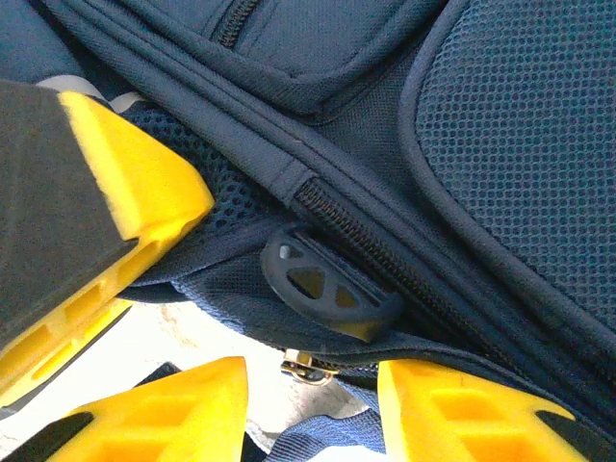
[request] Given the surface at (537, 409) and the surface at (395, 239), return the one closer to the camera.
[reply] the surface at (537, 409)
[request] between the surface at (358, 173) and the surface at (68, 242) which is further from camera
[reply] the surface at (358, 173)
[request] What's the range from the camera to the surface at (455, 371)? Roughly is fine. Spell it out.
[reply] eight centimetres
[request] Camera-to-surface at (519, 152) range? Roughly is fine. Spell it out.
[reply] nine centimetres
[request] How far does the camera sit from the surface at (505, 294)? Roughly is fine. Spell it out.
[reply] nine centimetres
